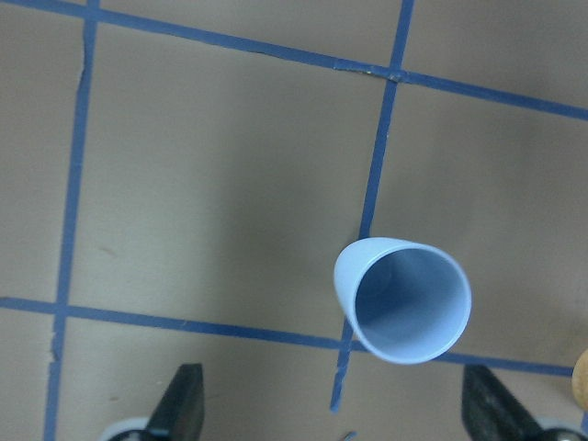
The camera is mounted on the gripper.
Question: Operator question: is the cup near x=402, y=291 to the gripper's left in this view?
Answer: No

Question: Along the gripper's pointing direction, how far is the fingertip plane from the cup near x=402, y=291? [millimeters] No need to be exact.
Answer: ~185 mm

